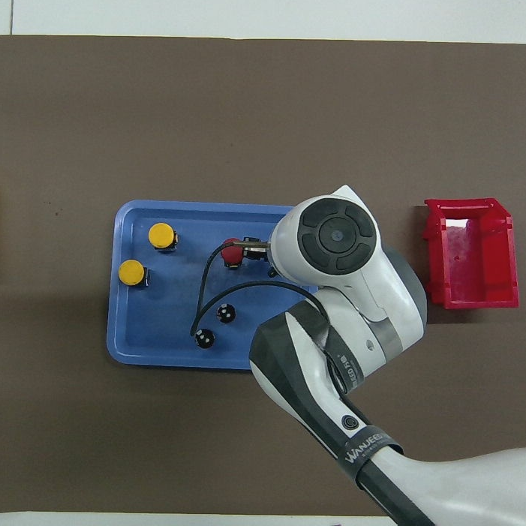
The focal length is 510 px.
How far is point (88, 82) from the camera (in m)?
0.891
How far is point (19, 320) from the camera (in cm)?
84.3
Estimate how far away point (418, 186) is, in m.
0.875
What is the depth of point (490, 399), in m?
0.835
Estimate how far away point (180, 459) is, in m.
0.819
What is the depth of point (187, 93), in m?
0.890
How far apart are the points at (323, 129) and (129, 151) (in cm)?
33.4
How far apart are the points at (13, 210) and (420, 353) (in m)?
0.717
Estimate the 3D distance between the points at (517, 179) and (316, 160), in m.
0.344
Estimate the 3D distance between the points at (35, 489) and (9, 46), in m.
0.742
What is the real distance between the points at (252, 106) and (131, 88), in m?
0.212
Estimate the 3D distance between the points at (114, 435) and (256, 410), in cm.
23.2
